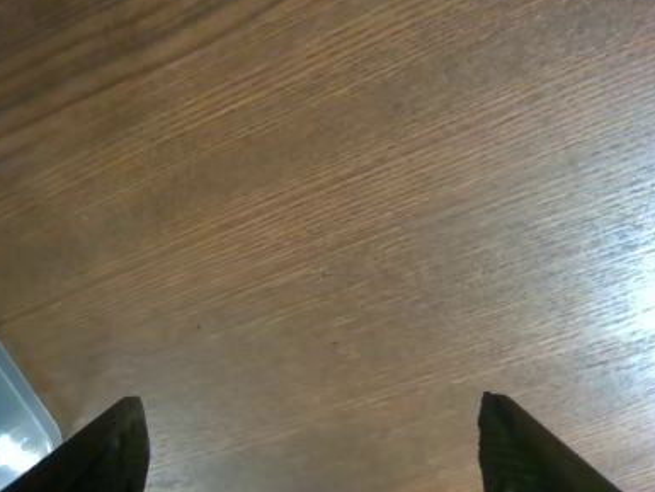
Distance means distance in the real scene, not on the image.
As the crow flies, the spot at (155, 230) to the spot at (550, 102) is 17.3 cm.
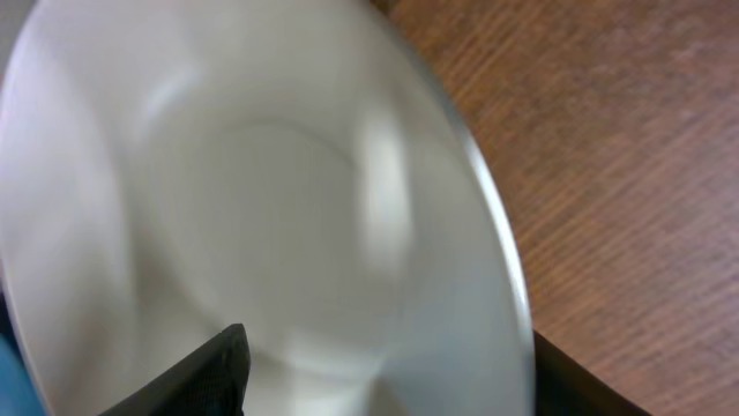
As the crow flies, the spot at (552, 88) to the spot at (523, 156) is 1.9 cm.
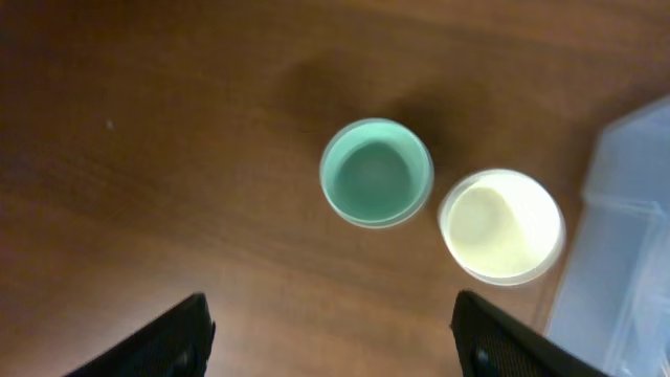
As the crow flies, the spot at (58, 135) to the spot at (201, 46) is 19.4 cm.
